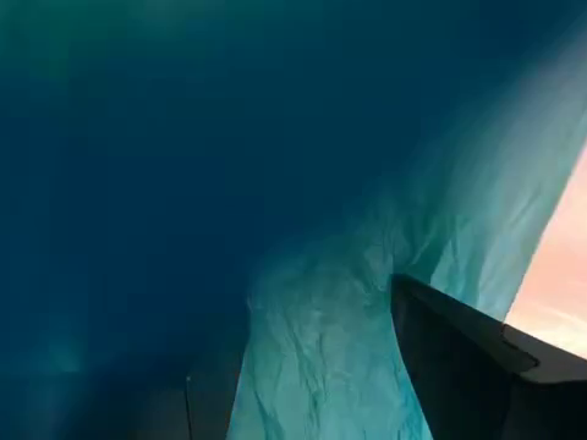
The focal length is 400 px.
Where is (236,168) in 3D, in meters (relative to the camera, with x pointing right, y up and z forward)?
(-0.016, 0.015, 0.111)

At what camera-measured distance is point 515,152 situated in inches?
4.84

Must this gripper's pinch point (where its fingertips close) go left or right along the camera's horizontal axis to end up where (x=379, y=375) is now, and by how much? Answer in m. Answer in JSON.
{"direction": "right", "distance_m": 0.021}

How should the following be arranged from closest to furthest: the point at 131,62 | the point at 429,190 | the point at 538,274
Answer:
the point at 131,62 < the point at 429,190 < the point at 538,274

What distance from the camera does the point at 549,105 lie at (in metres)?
0.119

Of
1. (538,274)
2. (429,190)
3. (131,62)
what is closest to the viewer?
(131,62)

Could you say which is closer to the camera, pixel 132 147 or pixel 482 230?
pixel 132 147

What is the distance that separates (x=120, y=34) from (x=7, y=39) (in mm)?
27

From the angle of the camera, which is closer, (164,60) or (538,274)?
(164,60)

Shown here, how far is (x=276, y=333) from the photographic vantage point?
12.5cm

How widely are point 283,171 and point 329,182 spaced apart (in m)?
0.014

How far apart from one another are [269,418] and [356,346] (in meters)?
0.039

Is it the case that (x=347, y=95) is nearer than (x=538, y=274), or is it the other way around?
(x=347, y=95)

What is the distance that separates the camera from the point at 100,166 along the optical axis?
107 millimetres

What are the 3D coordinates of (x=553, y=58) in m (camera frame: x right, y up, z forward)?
(0.074, 0.046, 0.114)

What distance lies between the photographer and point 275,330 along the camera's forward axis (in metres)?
0.125

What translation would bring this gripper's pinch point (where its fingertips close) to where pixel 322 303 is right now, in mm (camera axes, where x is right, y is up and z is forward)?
(1, -6, 15)

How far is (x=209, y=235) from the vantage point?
116 millimetres

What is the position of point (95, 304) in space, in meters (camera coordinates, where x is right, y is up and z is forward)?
(-0.060, -0.026, 0.119)

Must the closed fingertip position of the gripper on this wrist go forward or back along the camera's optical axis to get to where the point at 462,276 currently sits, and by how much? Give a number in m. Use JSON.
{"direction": "forward", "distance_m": 0.026}

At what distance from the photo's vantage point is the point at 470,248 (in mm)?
132

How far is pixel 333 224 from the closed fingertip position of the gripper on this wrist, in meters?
0.022

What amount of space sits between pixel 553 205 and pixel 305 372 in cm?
9.9

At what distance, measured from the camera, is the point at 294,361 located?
128 millimetres

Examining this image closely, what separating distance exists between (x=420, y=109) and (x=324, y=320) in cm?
7.0

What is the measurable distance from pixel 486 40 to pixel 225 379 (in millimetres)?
110

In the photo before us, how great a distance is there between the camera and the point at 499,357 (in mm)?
62
